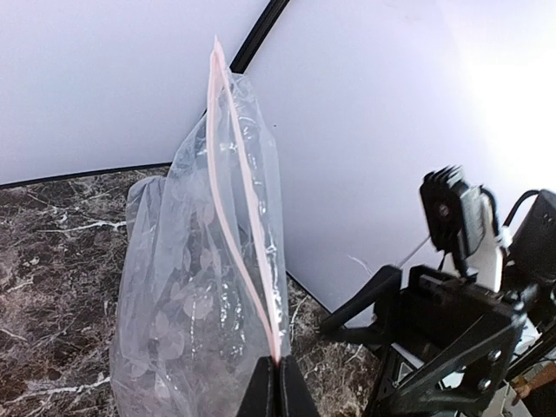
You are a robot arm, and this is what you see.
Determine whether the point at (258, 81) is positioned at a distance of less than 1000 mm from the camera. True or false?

true

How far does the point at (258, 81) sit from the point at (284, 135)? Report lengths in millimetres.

about 159 mm

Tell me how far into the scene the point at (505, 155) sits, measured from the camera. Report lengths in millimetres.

about 460 mm

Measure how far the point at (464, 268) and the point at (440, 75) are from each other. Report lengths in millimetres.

about 499 mm

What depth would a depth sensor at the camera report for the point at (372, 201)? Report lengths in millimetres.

about 619 mm

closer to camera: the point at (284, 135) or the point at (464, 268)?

the point at (464, 268)

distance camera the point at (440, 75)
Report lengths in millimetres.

about 495 mm

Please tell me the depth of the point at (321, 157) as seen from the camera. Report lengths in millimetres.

about 659 mm

